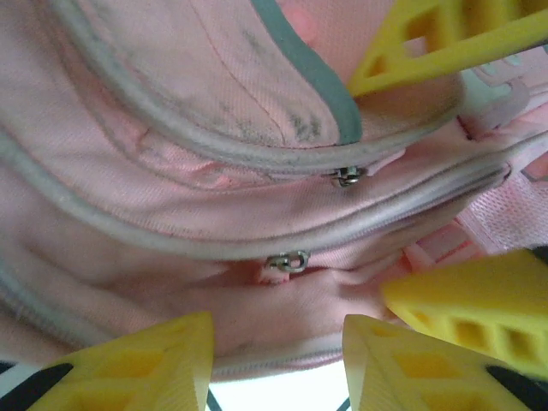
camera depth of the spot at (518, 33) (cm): 7.2
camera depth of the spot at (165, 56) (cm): 8.7
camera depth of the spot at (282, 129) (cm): 9.0
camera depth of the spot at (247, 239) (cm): 9.8
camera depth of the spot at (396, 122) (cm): 10.5
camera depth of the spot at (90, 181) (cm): 8.8
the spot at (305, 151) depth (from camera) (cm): 9.2
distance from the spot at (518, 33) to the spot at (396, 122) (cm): 3.8
